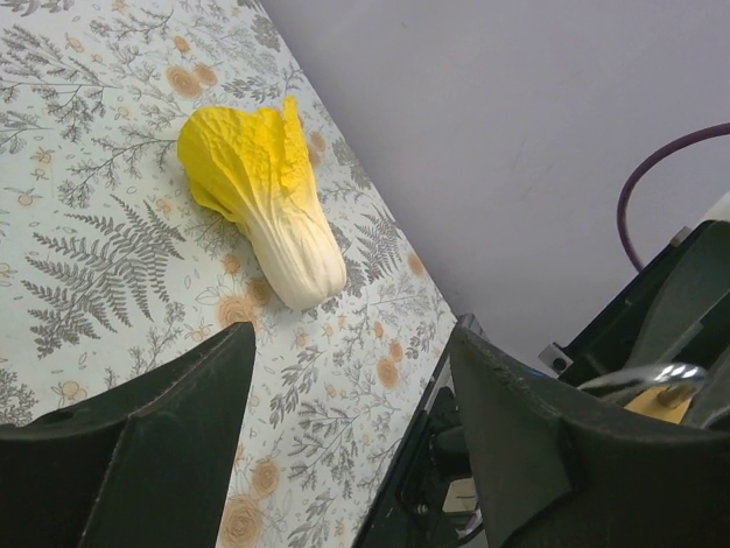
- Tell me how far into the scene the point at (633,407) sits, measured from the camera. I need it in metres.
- 0.127 m
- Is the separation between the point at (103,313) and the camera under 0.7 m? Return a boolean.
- true
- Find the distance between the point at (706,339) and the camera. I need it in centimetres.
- 17.4 cm
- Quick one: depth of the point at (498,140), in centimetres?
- 65.5 cm
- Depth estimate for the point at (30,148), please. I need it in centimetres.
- 33.5 cm
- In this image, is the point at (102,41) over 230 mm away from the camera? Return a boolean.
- true
